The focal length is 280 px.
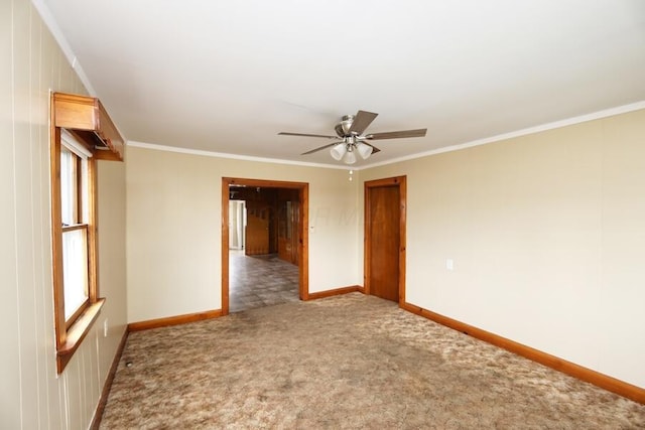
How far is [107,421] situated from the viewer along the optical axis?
205cm

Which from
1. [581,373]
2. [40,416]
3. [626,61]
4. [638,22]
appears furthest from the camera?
[581,373]

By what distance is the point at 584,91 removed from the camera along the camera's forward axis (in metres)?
2.08

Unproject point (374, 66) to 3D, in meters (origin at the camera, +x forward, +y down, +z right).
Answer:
(1.75, -0.91, 0.32)

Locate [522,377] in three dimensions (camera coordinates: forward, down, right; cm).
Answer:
(264, 151, 186)

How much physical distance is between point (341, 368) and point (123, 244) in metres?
2.82

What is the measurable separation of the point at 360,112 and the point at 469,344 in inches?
117

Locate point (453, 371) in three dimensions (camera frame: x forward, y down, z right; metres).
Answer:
(2.74, 1.51, 1.26)

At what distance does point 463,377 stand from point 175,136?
12.9 feet

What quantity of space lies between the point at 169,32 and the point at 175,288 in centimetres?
333

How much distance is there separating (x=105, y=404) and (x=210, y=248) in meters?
2.15

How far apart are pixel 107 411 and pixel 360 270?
410 centimetres

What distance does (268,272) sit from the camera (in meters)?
7.31

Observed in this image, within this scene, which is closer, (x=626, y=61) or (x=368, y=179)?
(x=626, y=61)

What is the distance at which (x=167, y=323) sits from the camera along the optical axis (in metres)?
3.77

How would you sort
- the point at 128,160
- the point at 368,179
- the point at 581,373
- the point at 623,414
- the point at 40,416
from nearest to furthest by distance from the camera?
the point at 40,416 < the point at 623,414 < the point at 581,373 < the point at 128,160 < the point at 368,179

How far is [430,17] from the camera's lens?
1312mm

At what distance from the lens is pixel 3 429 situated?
0.85 meters

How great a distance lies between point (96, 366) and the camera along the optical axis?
6.74ft

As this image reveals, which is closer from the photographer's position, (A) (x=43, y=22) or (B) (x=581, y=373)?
(A) (x=43, y=22)

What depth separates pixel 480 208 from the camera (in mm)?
3484

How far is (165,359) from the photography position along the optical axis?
292 centimetres

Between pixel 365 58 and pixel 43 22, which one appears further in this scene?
pixel 365 58
